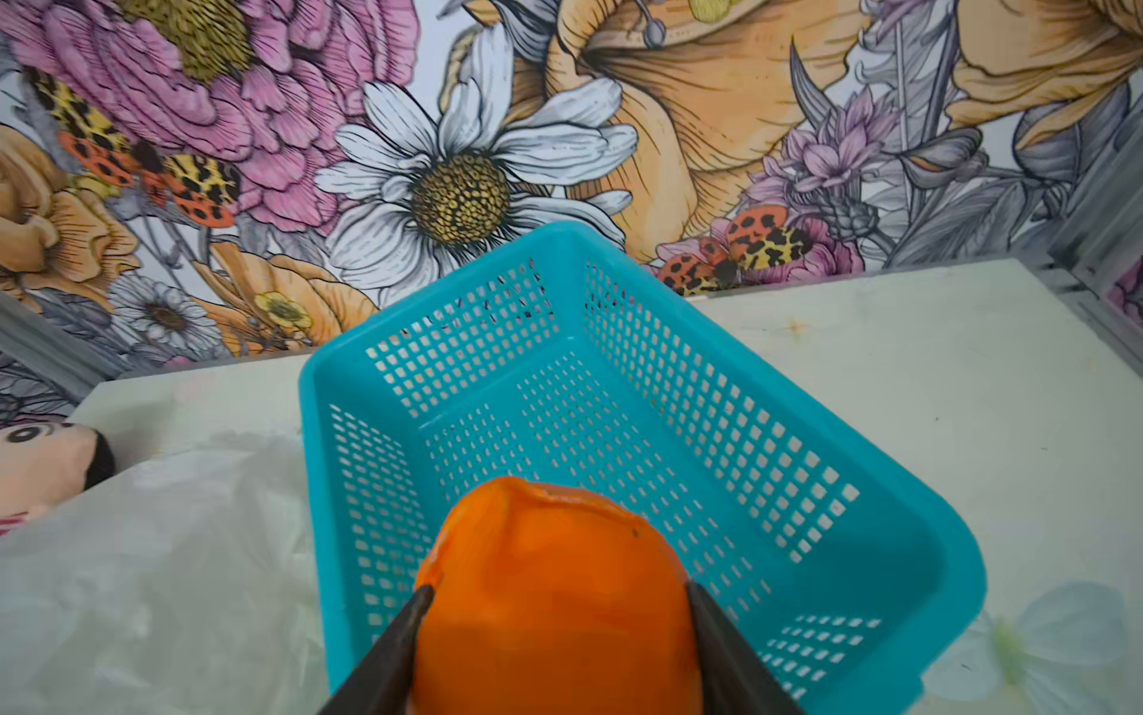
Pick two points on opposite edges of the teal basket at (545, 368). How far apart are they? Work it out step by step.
Physical size ~ 33.7 cm
Opposite edges: (305, 448), (920, 481)
Size in the image = sqrt((920 - 305)**2 + (481 - 448)**2) = 616 px
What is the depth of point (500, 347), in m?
0.394
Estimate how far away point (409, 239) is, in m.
0.422
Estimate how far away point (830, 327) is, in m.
0.362
